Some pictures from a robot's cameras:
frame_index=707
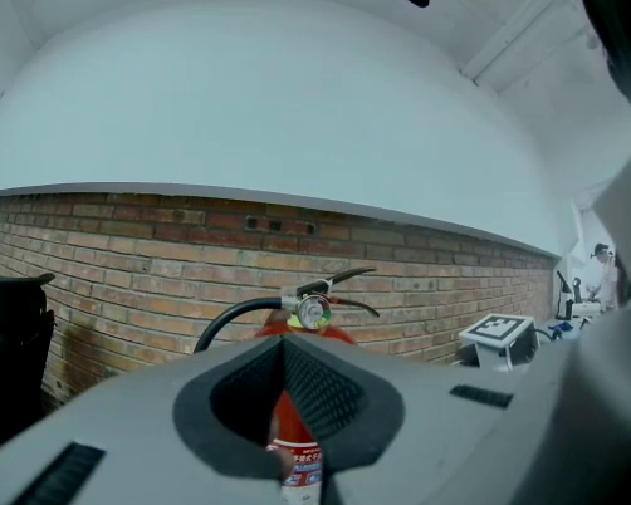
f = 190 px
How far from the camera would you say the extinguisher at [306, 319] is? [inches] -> around 7.9 in
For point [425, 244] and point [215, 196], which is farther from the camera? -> point [425, 244]
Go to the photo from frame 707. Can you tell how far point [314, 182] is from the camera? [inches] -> around 19.4 in
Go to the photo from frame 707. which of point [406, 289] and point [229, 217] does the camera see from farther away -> point [406, 289]
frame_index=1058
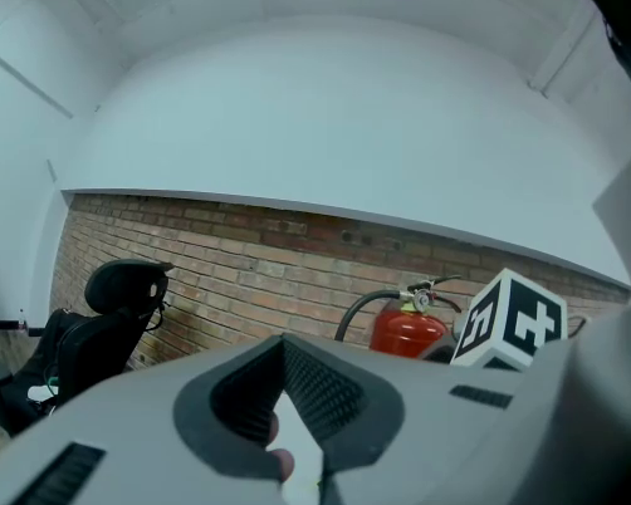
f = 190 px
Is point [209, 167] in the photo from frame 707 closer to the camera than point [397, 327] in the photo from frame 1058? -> no
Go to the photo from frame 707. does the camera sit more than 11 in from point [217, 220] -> yes
